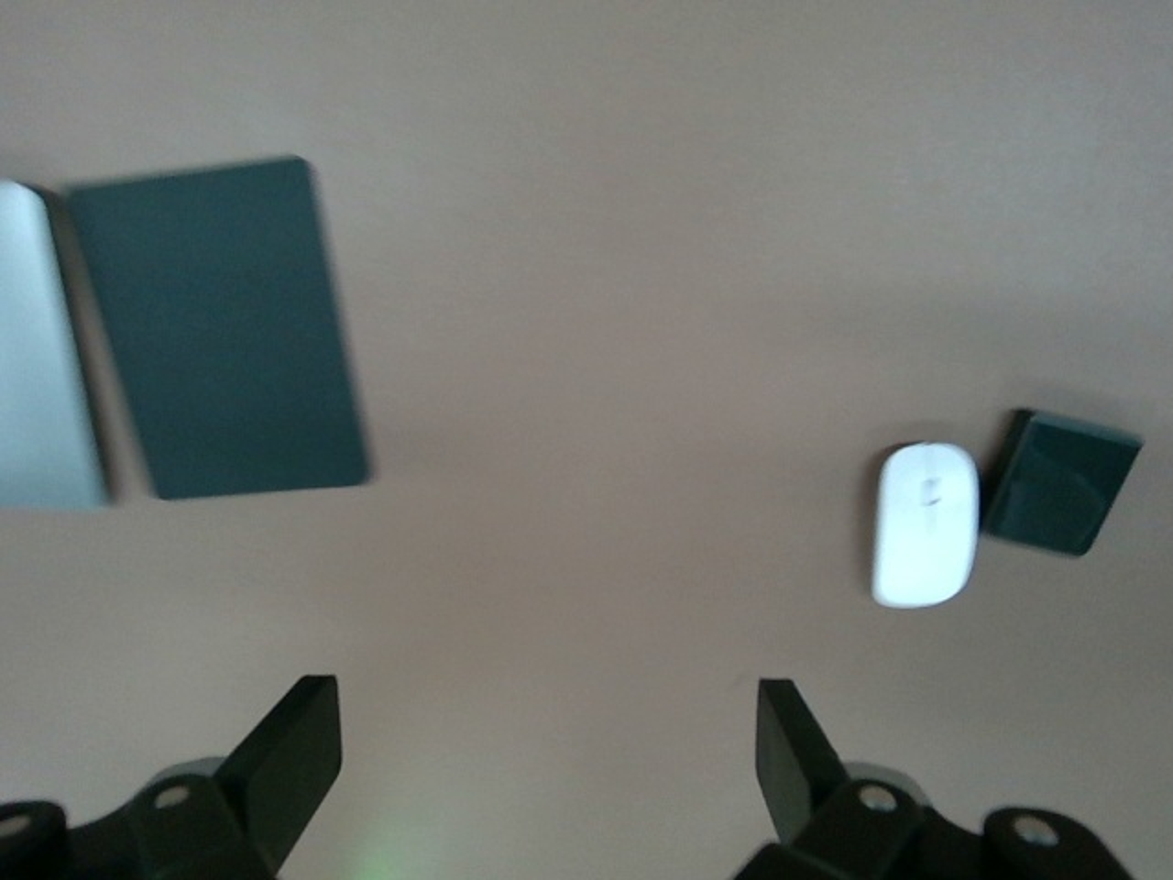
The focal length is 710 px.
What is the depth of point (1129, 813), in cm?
52.2
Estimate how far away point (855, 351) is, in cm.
43.5
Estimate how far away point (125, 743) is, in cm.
55.2
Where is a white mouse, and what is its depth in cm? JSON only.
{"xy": [926, 517], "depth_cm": 43.7}
